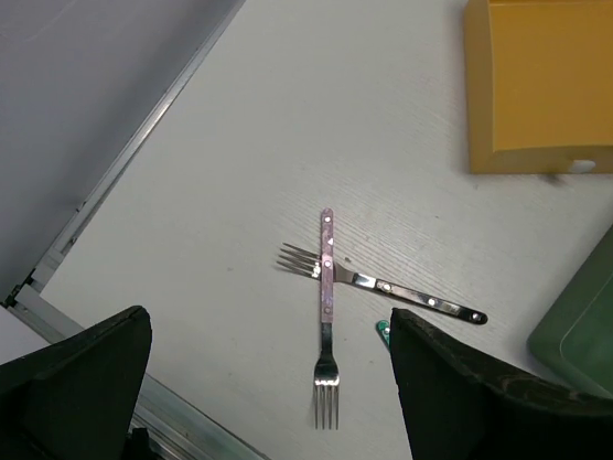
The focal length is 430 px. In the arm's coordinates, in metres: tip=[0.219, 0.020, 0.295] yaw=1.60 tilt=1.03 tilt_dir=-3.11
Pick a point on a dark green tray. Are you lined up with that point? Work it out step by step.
Dark green tray: pixel (601, 320)
Where the gripper would land if lowered straight down: (281, 328)
Gap right in the picture ~ 0.316 m
Gap up in the picture ~ 0.008 m
Picture right, in the arm's axes = (cos(yaw), sin(yaw)) = (cos(1.60), sin(1.60)) = (-0.029, 1.000)
Picture up, in the arm's axes = (-sin(yaw), cos(yaw)) = (-1.000, -0.029)
Move = gap right * picture right + gap up * picture up = 0.316 * (-0.029, 1.000) + 0.008 * (-1.000, -0.029) = (-0.017, 0.316) m
New position = tip + move = (0.219, 0.020) + (-0.017, 0.316) = (0.202, 0.336) m
Length of the move = sqrt((-0.017)**2 + 0.316**2) = 0.316 m
Lined up (within 0.02 m)? 0.316 >= 0.02, so no
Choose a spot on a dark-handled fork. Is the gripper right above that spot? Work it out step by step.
Dark-handled fork: pixel (387, 287)
Where the gripper would land if lowered straight down: (281, 328)
Gap right in the picture ~ 0.105 m
Gap up in the picture ~ 0.041 m
Picture right, in the arm's axes = (cos(yaw), sin(yaw)) = (cos(1.60), sin(1.60)) = (-0.029, 1.000)
Picture up, in the arm's axes = (-sin(yaw), cos(yaw)) = (-1.000, -0.029)
Move = gap right * picture right + gap up * picture up = 0.105 * (-0.029, 1.000) + 0.041 * (-1.000, -0.029) = (-0.044, 0.104) m
New position = tip + move = (0.219, 0.020) + (-0.044, 0.104) = (0.175, 0.124) m
Length of the move = sqrt((-0.044)**2 + 0.104**2) = 0.113 m
Lined up (within 0.02 m)? 0.113 >= 0.02, so no
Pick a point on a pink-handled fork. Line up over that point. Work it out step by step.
Pink-handled fork: pixel (327, 320)
Where the gripper would land if lowered straight down: (281, 328)
Gap right in the picture ~ 0.046 m
Gap up in the picture ~ 0.008 m
Picture right, in the arm's axes = (cos(yaw), sin(yaw)) = (cos(1.60), sin(1.60)) = (-0.029, 1.000)
Picture up, in the arm's axes = (-sin(yaw), cos(yaw)) = (-1.000, -0.029)
Move = gap right * picture right + gap up * picture up = 0.046 * (-0.029, 1.000) + 0.008 * (-1.000, -0.029) = (-0.009, 0.046) m
New position = tip + move = (0.219, 0.020) + (-0.009, 0.046) = (0.210, 0.066) m
Length of the move = sqrt((-0.009)**2 + 0.046**2) = 0.047 m
Already lined up (within 0.02 m)? 0.047 >= 0.02, so no
